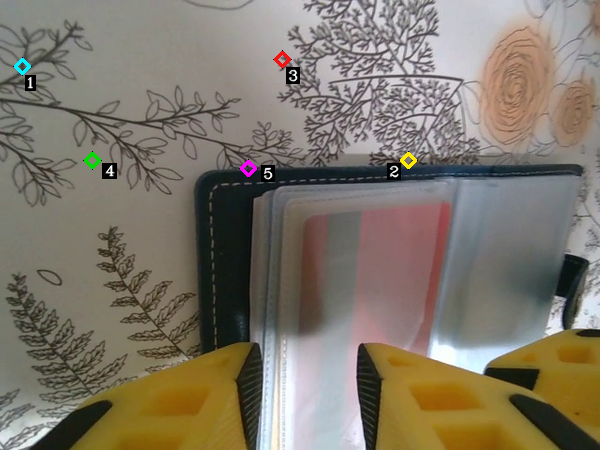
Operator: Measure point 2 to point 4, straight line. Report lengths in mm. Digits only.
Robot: 87
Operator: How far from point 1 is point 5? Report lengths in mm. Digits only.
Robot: 48
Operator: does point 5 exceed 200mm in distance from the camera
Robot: no
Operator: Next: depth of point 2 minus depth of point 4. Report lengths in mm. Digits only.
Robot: 40
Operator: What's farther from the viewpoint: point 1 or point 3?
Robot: point 3
